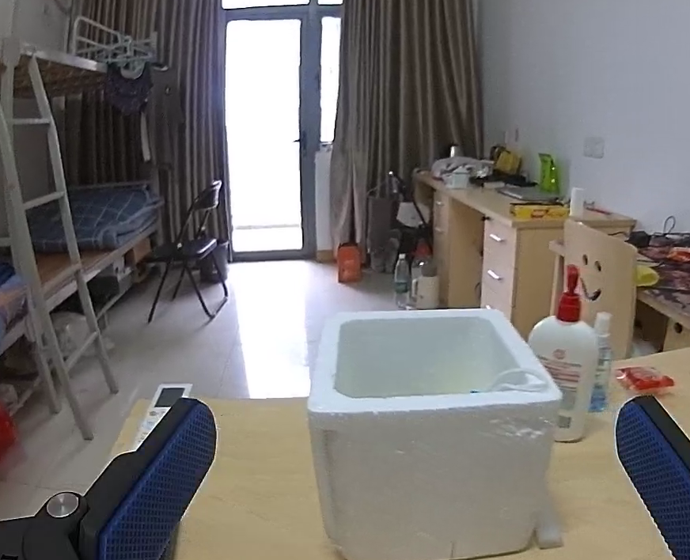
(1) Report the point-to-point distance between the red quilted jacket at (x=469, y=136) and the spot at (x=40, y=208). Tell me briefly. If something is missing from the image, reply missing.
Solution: missing
(2) Where in the image can you see the white foam box? If something is missing from the image, reply missing.
Solution: (x=431, y=440)
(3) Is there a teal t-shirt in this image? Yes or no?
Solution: No.
(4) How far off is the spot at (x=514, y=220) from whoever took this picture? Tell me briefly.
Solution: Its depth is about 1.719 metres.
(5) What distance is the red packet at (x=644, y=382) from the camera at? Tell me briefly. If something is missing from the image, reply missing.
Solution: 0.541 metres.
